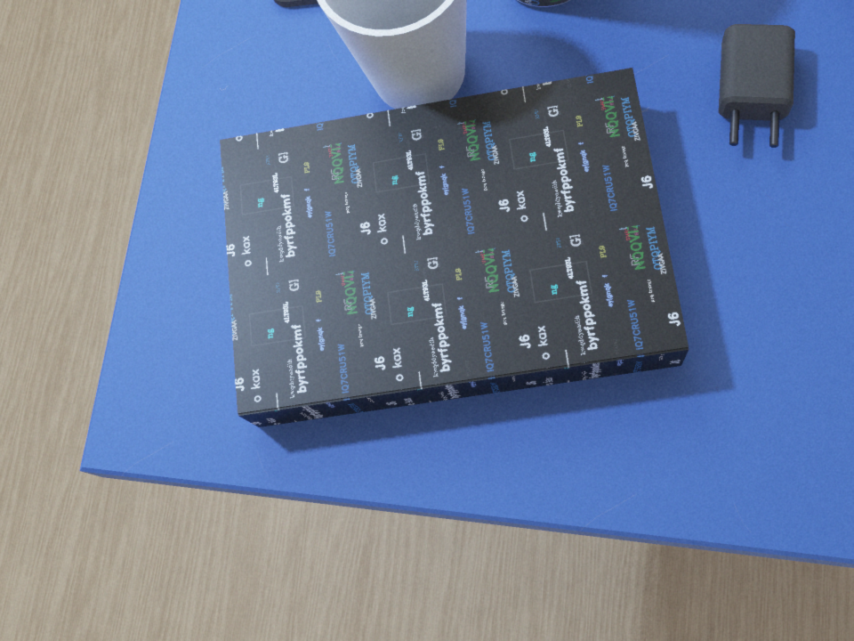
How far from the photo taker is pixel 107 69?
4.973ft

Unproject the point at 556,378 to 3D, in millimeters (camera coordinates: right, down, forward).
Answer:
(61, 27, 472)

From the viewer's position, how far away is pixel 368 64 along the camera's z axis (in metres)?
0.480

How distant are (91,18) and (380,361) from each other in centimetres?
128.4

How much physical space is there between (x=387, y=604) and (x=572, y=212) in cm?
88.2

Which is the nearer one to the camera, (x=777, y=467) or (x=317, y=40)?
(x=777, y=467)

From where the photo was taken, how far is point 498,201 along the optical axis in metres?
0.477

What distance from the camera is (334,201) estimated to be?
1.605 feet

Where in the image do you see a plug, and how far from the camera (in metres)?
(757,76), 0.488 metres

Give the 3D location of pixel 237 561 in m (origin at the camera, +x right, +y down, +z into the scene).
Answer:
(-0.242, 0.308, 1.287)

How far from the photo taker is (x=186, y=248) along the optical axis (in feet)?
1.738

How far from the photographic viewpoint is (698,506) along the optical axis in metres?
0.459

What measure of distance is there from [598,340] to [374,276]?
10.9 cm

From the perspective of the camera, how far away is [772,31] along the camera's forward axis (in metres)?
0.494

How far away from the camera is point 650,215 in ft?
1.526

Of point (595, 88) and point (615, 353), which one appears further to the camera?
point (595, 88)

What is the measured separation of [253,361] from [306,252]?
5.8 cm

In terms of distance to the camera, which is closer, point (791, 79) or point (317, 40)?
point (791, 79)
